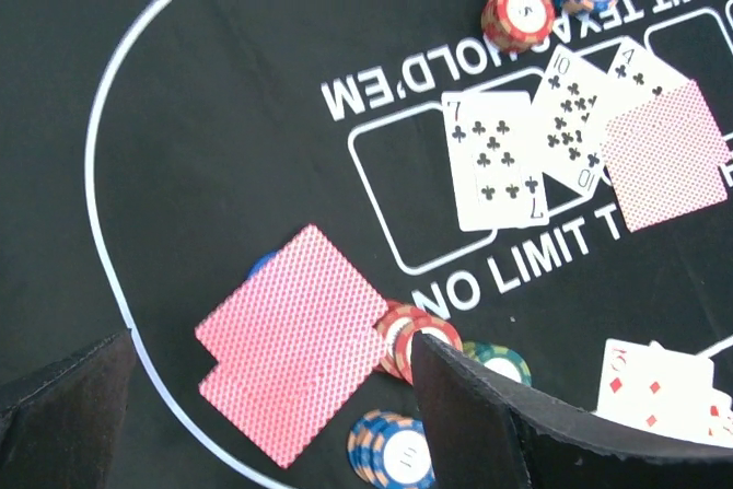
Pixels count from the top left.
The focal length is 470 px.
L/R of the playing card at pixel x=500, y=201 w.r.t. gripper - Right
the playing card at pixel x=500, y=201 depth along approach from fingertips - 14 centimetres
